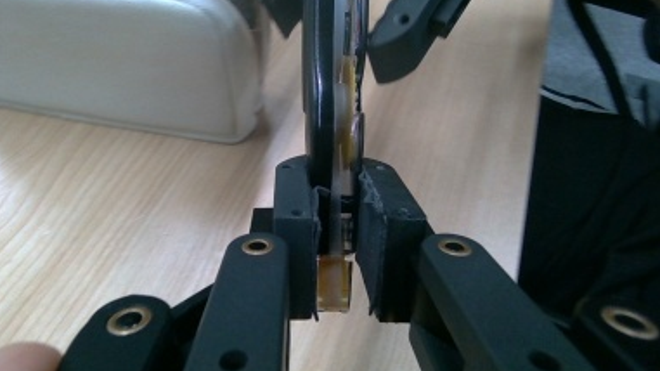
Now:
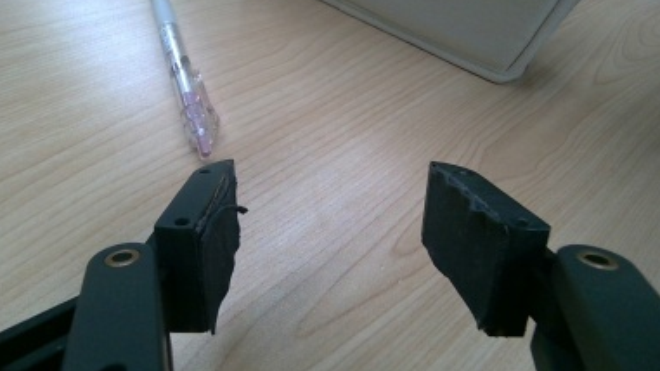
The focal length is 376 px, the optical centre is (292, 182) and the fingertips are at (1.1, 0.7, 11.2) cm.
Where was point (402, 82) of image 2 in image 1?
[157, 166]
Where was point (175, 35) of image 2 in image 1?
out of view
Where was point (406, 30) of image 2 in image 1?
[132, 123]
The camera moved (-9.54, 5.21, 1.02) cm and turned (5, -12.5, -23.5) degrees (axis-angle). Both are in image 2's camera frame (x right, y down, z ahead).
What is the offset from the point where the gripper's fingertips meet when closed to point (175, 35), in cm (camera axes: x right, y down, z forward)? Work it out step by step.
Same point in image 1: out of view, so can't triangulate
Depth by eye ≈ 20.1 cm
Right of the camera = (x - centre x) · depth / focal length = (175 - 292) · 20.1 / 376 = -6.3 cm
Down from the camera = (y - centre y) · depth / focal length = (35 - 182) · 20.1 / 376 = -7.9 cm
Offset = (right, down, depth) - fingertips = (-6.3, -7.9, 20.1) - (1.1, 0.7, 11.2) = (-7.4, -8.6, 8.9) cm
Would the fingertips close on that exact spot? no
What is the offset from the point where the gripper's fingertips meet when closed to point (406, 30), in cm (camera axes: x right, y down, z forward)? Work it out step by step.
Same point in image 1: (132, 123)
Lens distortion: small
Without the rotation = (132, 123) rotated by (-5, 12.5, 23.5) degrees = (249, 119)
Parallax in x = 249 - 406 = -157 px
Pixels from centre = 249 - 292 = -43 px
Depth = (focal length · move right - pixels from centre · move ahead) / parallax = (376 · (-9.54) - (-43) · 1.02) / (-157) = (-3587.04 - (-43.86)) / (-157) = -3543.18 / (-157) = 22.6 cm
Right of the camera = (x - centre x) · depth / focal length = (406 - 292) · 22.6 / 376 = 6.9 cm
Down from the camera = (y - centre y) · depth / focal length = (30 - 182) · 22.6 / 376 = -9.1 cm
Offset = (right, down, depth) - fingertips = (6.9, -9.1, 22.6) - (1.1, 0.7, 11.2) = (5.8, -9.8, 11.4) cm
Would the fingertips close on that exact spot? no
